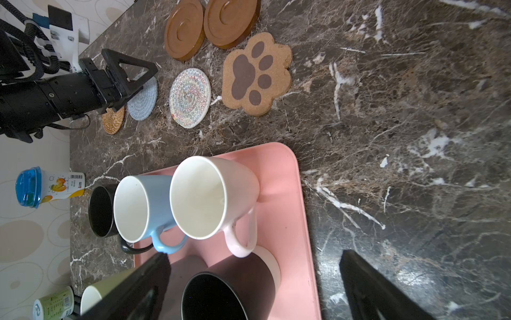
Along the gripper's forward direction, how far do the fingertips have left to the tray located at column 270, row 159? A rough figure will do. 17 cm
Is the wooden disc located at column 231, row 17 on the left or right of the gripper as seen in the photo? Left
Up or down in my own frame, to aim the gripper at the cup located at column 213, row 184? Down
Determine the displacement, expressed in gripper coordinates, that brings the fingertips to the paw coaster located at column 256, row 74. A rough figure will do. Right: 1 cm, up: 7 cm, forward: 24 cm
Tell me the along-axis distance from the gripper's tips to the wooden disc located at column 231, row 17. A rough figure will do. 31 cm
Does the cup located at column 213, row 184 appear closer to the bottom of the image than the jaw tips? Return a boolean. False
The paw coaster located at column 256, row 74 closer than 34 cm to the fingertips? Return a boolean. True
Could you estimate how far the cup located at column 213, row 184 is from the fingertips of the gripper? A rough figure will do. 16 cm
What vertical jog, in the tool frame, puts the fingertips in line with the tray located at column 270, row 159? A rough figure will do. Down: 3 cm
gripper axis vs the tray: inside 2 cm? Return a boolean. False
